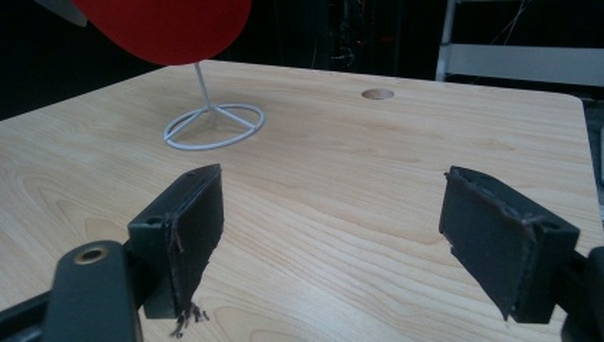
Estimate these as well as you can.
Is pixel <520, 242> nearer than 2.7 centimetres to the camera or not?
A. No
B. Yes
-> A
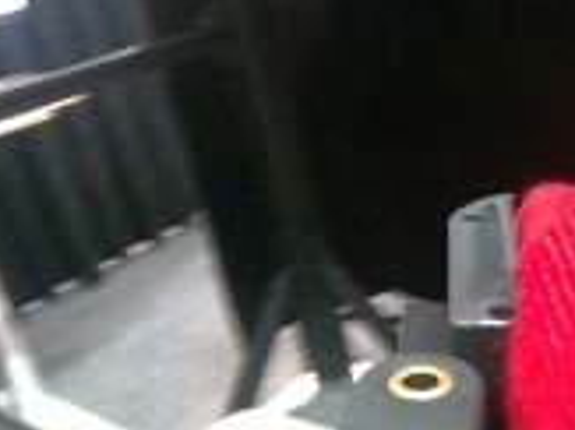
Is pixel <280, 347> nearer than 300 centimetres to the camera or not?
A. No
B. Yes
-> B
